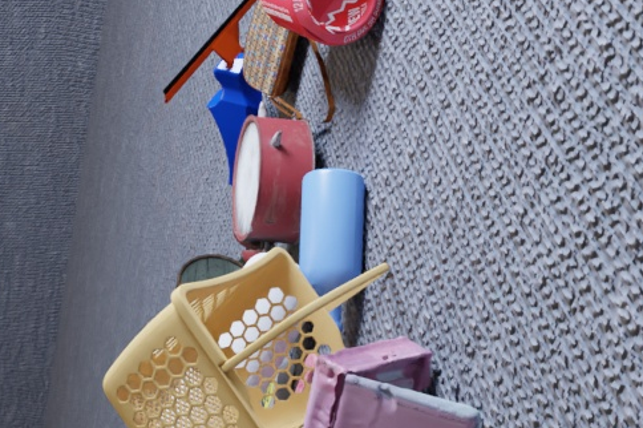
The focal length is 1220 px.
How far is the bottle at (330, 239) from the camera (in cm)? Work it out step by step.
Endpoints: (326, 168), (326, 293)
True span ≈ 9.6 cm
Apparent span = 293 − 168 = 125 px
Depth = focal length × true span / apparent span = 1220 × 9.6 / 125 = 93.7 cm
